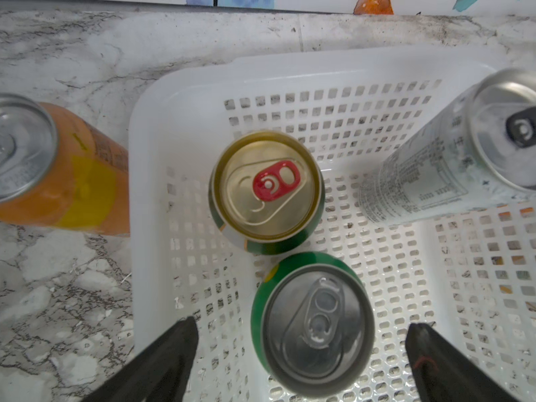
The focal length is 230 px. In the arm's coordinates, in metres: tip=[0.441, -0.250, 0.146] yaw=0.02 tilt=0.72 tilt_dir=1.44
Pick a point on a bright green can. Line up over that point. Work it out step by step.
Bright green can: pixel (312, 314)
Spot straight below the gripper: (298, 326)
Offset right in the picture ~ 0.007 m
Offset up in the picture ~ 0.005 m
Picture right, in the arm's axes = (cos(yaw), sin(yaw)) = (cos(0.02), sin(0.02)) = (1.000, 0.020)
Picture up, in the arm's axes = (-sin(yaw), cos(yaw)) = (-0.020, 1.000)
Move = offset right * picture right + offset up * picture up = 0.007 * (1.000, 0.020) + 0.005 * (-0.020, 1.000) = (0.007, 0.005) m
Goal = tip + move = (0.441, -0.250) + (0.007, 0.005) = (0.448, -0.245) m
Distance to move = sqrt(0.007**2 + 0.005**2) = 0.009 m
Already lined up (within 0.02 m)? 0.009 < 0.02, so yes
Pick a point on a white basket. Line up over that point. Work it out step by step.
White basket: pixel (495, 274)
Spot straight below the gripper: (298, 326)
Offset right in the picture ~ 0.168 m
Offset up in the picture ~ 0.018 m
Picture right, in the arm's axes = (cos(yaw), sin(yaw)) = (cos(0.02), sin(0.02)) = (1.000, 0.020)
Picture up, in the arm's axes = (-sin(yaw), cos(yaw)) = (-0.020, 1.000)
Move = offset right * picture right + offset up * picture up = 0.168 * (1.000, 0.020) + 0.018 * (-0.020, 1.000) = (0.168, 0.021) m
Goal = tip + move = (0.441, -0.250) + (0.168, 0.021) = (0.609, -0.229) m
Distance to move = sqrt(0.168**2 + 0.021**2) = 0.169 m
Already lined up (within 0.02 m)? 0.169 >= 0.02, so no
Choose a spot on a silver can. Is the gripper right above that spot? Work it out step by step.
Silver can: pixel (499, 149)
Spot straight below the gripper: (298, 326)
Offset right in the picture ~ 0.082 m
Offset up in the picture ~ 0.070 m
Picture right, in the arm's axes = (cos(yaw), sin(yaw)) = (cos(0.02), sin(0.02)) = (1.000, 0.020)
Picture up, in the arm's axes = (-sin(yaw), cos(yaw)) = (-0.020, 1.000)
Move = offset right * picture right + offset up * picture up = 0.082 * (1.000, 0.020) + 0.070 * (-0.020, 1.000) = (0.081, 0.072) m
Goal = tip + move = (0.441, -0.250) + (0.081, 0.072) = (0.522, -0.178) m
Distance to move = sqrt(0.081**2 + 0.072**2) = 0.108 m
Lined up (within 0.02 m)? 0.108 >= 0.02, so no
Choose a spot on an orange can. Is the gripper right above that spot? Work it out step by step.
Orange can: pixel (50, 168)
Spot straight below the gripper: (298, 326)
Offset right in the picture ~ -0.122 m
Offset up in the picture ~ 0.070 m
Picture right, in the arm's axes = (cos(yaw), sin(yaw)) = (cos(0.02), sin(0.02)) = (1.000, 0.020)
Picture up, in the arm's axes = (-sin(yaw), cos(yaw)) = (-0.020, 1.000)
Move = offset right * picture right + offset up * picture up = -0.122 * (1.000, 0.020) + 0.070 * (-0.020, 1.000) = (-0.123, 0.068) m
Goal = tip + move = (0.441, -0.250) + (-0.123, 0.068) = (0.318, -0.182) m
Distance to move = sqrt((-0.123)**2 + 0.068**2) = 0.141 m
Lined up (within 0.02 m)? 0.141 >= 0.02, so no
